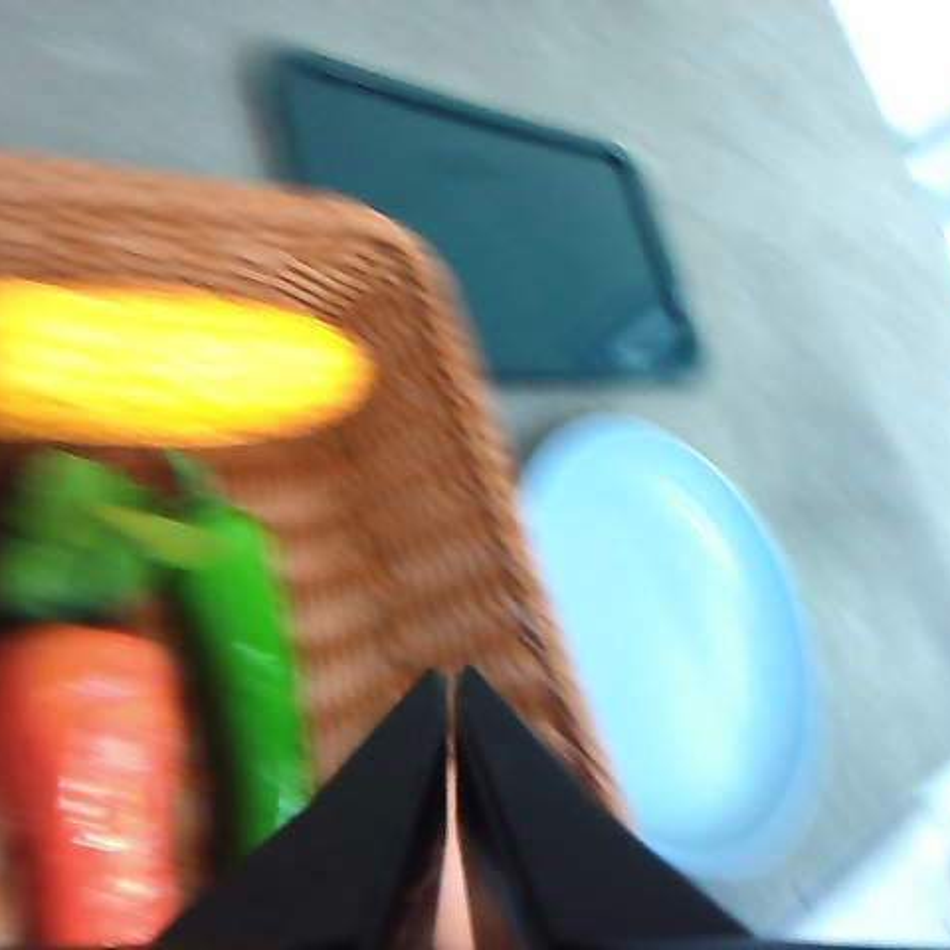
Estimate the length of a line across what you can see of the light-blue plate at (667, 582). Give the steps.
Actual size ≈ 22.5 cm
Opposite edges: (610, 417), (767, 861)
Size in the image = sqrt((767 - 610)^2 + (861 - 417)^2) = 471 px
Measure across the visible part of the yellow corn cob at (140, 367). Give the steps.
Actual size ≈ 4.5 cm
Opposite edges: (136, 444), (146, 288)
Size in the image = sqrt((146 - 136)^2 + (444 - 288)^2) = 156 px
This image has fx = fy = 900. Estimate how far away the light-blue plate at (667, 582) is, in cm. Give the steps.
Depth = focal length * actual size / size in the image = 900 * 22.5 / 471 = 43.0 cm
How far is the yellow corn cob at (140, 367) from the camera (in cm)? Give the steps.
Depth = focal length * actual size / size in the image = 900 * 4.5 / 156 = 26.0 cm
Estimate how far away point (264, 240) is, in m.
0.30
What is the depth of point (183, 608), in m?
0.25
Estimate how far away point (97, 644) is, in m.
0.22
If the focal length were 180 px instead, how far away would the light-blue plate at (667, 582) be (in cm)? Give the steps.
Depth = focal length * actual size / size in the image = 180 * 22.5 / 471 = 8.6 cm
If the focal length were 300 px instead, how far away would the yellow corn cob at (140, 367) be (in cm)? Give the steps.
Depth = focal length * actual size / size in the image = 300 * 4.5 / 156 = 8.7 cm
